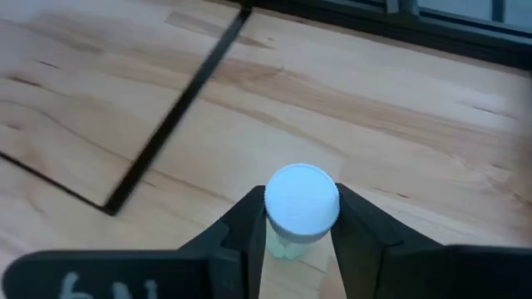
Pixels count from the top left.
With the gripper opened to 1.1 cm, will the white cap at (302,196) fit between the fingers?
no
